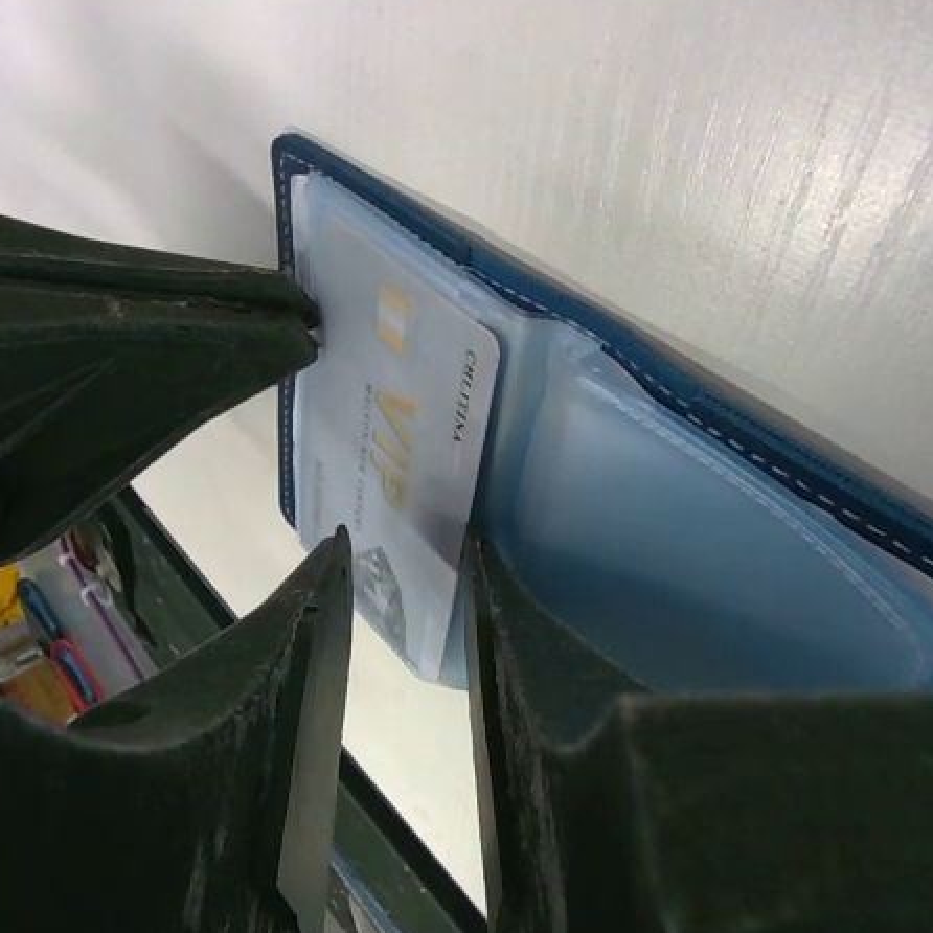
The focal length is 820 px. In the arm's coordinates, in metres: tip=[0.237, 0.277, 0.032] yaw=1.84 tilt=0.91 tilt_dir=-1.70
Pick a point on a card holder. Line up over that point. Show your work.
Card holder: pixel (693, 540)
Spot straight below the gripper: (438, 537)
Gap right in the image ~ 0.049 m
Gap up in the image ~ 0.027 m
Image right, in the arm's axes = (cos(yaw), sin(yaw)) = (cos(1.84), sin(1.84)) = (-0.266, 0.964)
Image up, in the arm's axes = (-sin(yaw), cos(yaw)) = (-0.964, -0.266)
Move = gap right * image right + gap up * image up = 0.049 * (-0.266, 0.964) + 0.027 * (-0.964, -0.266) = (-0.039, 0.040) m
New position = tip + move = (0.237, 0.277) + (-0.039, 0.040) = (0.198, 0.317) m
Length of the move = sqrt((-0.039)**2 + 0.040**2) = 0.056 m
Lined up before moving (within 0.02 m)? 0.056 >= 0.02, so no
